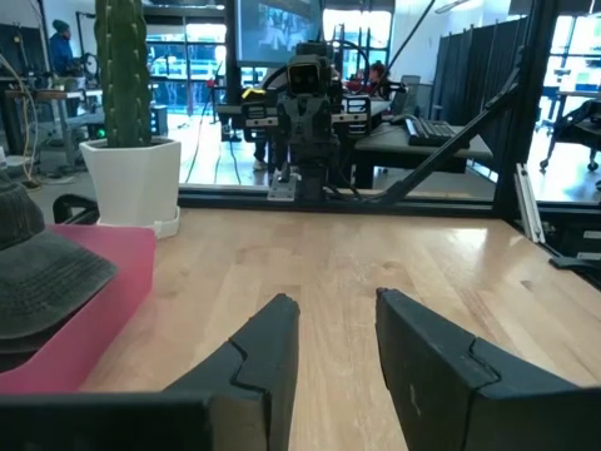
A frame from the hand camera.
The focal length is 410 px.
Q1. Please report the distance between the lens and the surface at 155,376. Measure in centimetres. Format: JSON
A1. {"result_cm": 33.8}

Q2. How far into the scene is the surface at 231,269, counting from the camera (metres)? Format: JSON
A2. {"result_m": 0.529}

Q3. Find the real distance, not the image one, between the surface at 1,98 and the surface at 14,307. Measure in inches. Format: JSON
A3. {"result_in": 190.6}

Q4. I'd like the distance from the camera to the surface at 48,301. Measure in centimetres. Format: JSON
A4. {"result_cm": 30.4}

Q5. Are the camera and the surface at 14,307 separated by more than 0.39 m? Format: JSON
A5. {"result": false}

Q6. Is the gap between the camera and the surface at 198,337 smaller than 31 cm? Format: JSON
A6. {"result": false}

